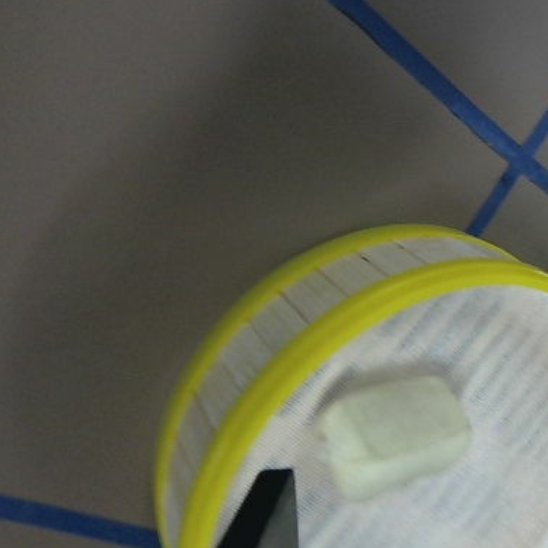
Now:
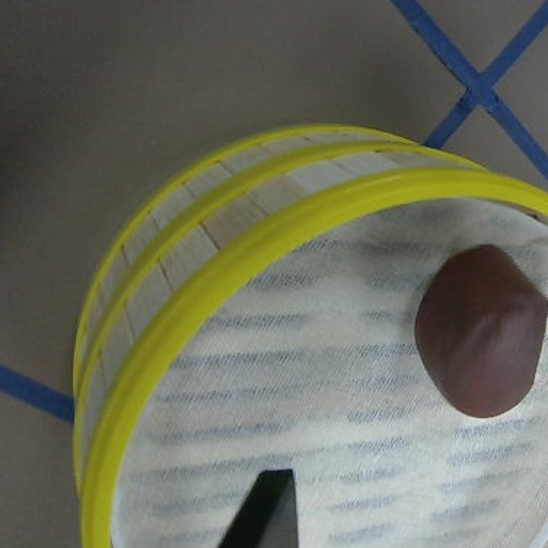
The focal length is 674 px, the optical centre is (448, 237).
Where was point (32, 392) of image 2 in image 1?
[115, 532]
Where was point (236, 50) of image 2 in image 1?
[281, 169]
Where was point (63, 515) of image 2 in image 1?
out of view
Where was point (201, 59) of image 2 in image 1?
[248, 185]
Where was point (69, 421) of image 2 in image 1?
out of view
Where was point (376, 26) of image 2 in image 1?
[417, 119]
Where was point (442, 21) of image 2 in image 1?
[480, 101]
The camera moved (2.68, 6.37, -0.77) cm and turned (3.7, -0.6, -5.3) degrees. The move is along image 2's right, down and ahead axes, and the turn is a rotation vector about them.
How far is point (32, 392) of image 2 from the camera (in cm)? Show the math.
In image 1: (115, 532)
Lens distortion: small
Without the rotation = (115, 532) rotated by (-3.7, 0.6, 5.3) degrees = (86, 551)
Shift in y = 551 - 392 = 159 px
Pixels from centre = 551 - 237 = 314 px
Depth = (focal length * move down - pixels from centre * move ahead) / shift = (674 * 6.37 - 314 * (-0.77)) / 159 = (4293.38 - (-241.78)) / 159 = 4535.16 / 159 = 28.5 cm
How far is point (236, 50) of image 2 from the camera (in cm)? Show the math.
In image 1: (281, 169)
Lens distortion: small
Without the rotation = (281, 169) rotated by (-3.7, 0.6, 5.3) degrees = (294, 198)
Shift in y = 198 - 50 = 148 px
Pixels from centre = 198 - 237 = -39 px
Depth = (focal length * move down - pixels from centre * move ahead) / shift = (674 * 6.37 - (-39) * (-0.77)) / 148 = (4293.38 - 30.03) / 148 = 4263.35 / 148 = 28.8 cm
